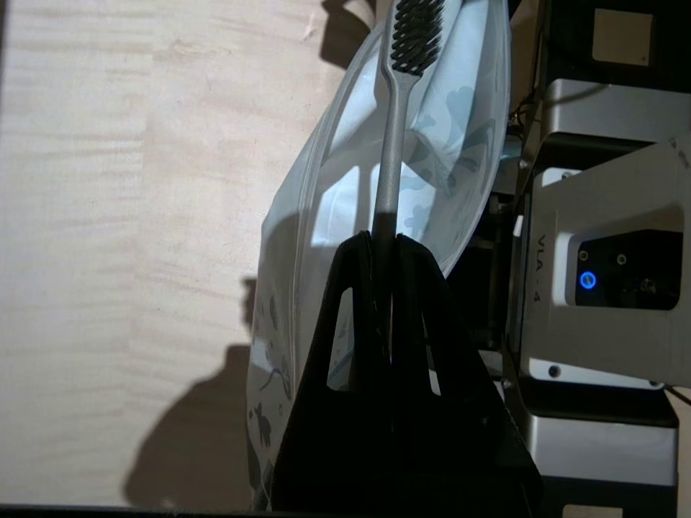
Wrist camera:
sensor-to-pixel (215, 107) distance:
26.8 centimeters
distance camera to pixel (511, 314):
47.1 centimeters
viewer distance to pixel (191, 434):
25.6 centimeters
pixel (175, 393) z distance from camera:
25.6 centimeters
camera depth of pixel (211, 326):
26.0 centimeters
